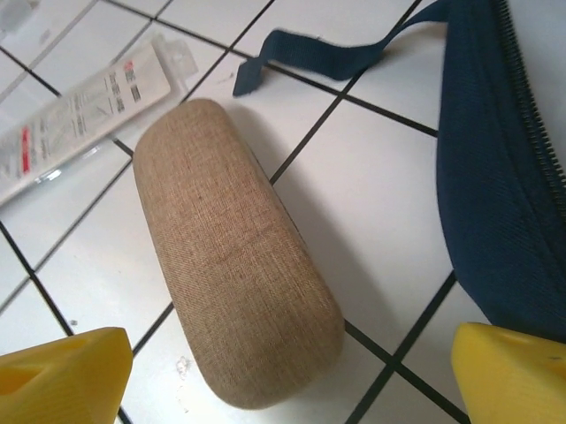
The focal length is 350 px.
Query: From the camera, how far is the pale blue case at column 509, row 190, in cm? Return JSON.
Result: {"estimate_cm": null}
